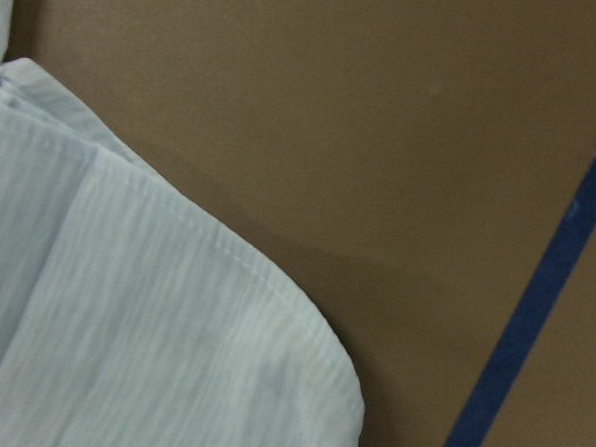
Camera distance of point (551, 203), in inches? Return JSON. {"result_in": 6.7}
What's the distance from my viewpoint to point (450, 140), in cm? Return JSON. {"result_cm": 17.4}
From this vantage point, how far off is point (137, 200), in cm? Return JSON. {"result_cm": 17.5}
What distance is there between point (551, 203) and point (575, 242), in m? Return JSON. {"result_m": 0.014}
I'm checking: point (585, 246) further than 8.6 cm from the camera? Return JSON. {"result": true}
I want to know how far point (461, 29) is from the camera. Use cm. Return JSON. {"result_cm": 17.6}
